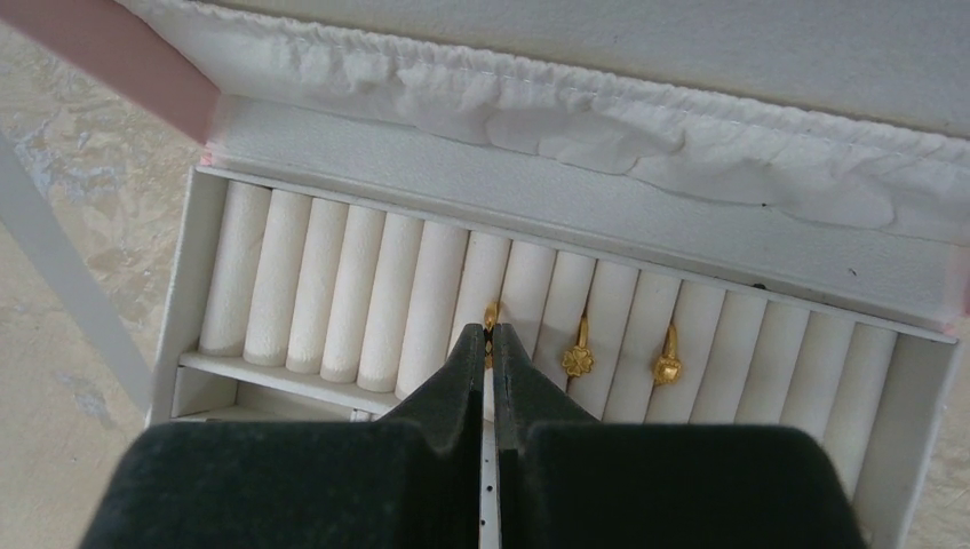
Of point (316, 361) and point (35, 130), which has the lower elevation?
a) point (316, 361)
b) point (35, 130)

b

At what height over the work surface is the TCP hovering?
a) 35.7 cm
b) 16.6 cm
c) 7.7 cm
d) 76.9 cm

c

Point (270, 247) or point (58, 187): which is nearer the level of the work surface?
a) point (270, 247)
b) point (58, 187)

b

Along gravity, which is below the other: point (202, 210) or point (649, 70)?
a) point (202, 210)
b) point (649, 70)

a

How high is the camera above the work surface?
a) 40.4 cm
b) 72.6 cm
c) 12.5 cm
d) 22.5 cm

d

